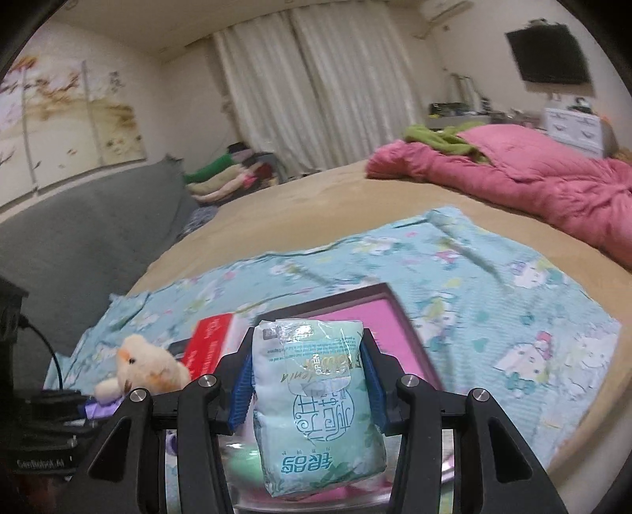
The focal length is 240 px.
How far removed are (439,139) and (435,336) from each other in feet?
3.08

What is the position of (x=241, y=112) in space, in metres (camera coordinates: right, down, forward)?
(-0.791, -1.795, 2.268)

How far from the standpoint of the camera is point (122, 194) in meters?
1.00

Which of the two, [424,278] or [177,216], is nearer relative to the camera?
[424,278]

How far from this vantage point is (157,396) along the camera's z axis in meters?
0.07

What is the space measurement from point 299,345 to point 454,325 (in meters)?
0.27

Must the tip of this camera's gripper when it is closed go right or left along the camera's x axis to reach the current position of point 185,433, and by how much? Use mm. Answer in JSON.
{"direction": "left", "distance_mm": 37}

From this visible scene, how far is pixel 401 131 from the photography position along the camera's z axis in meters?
2.55

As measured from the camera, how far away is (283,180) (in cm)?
265.7

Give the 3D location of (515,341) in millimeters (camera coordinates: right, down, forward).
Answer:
(264, 91, 223)

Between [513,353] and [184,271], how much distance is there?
3.059 ft

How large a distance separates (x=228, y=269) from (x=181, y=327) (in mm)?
228

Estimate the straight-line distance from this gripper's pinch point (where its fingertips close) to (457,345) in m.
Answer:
0.23

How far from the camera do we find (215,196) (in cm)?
184.5

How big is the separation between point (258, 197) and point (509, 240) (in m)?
1.48

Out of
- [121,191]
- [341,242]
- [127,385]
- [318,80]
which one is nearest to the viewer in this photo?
[127,385]

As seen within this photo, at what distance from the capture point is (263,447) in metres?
0.08

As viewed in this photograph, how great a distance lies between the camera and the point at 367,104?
2.36m

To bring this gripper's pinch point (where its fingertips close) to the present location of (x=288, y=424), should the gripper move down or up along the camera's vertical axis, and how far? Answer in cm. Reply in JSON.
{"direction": "down", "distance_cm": 2.2}

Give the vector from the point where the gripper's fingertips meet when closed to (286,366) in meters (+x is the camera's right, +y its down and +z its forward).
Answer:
(-0.011, 0.002, -0.038)

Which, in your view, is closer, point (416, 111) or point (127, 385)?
point (127, 385)

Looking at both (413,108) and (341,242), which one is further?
(413,108)

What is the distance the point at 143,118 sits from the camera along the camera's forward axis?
1.48m

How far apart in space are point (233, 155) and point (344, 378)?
254.6cm

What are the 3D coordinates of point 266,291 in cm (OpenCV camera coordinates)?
(-10.1, 4.7, 53.5)

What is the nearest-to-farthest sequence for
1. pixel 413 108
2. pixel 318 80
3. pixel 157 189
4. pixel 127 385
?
pixel 127 385 < pixel 157 189 < pixel 318 80 < pixel 413 108

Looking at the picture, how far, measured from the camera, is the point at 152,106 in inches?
64.38
